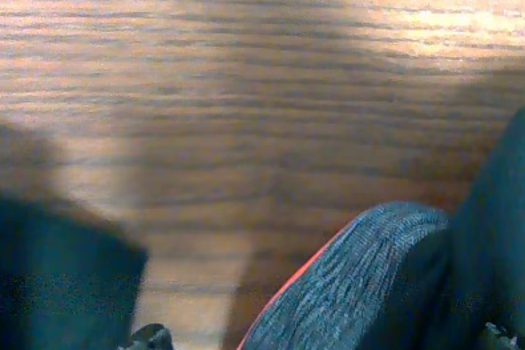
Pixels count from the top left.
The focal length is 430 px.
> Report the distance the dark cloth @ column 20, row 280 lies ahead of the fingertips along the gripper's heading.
26 millimeters
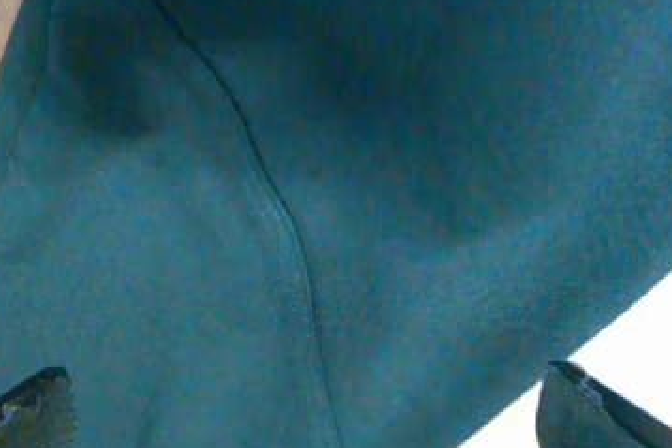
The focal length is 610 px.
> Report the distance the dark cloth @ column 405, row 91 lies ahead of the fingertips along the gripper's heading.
45 millimeters
